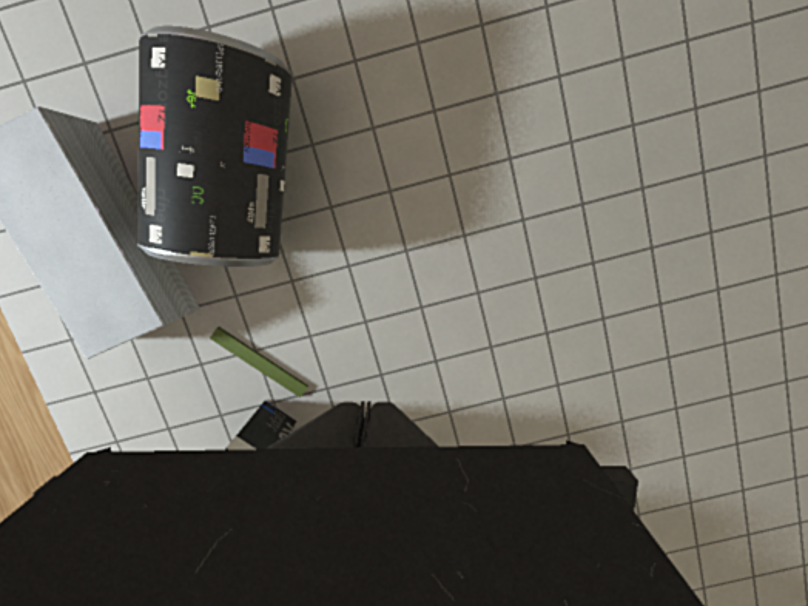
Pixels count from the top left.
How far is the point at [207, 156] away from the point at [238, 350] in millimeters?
140
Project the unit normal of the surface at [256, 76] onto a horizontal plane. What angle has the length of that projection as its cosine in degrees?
40
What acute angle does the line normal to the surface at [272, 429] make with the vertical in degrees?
90
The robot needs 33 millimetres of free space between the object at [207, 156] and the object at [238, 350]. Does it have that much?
Yes.
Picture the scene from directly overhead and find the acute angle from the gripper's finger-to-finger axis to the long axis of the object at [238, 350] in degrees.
36
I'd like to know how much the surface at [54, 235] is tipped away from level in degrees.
0
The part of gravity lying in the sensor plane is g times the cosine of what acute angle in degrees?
78
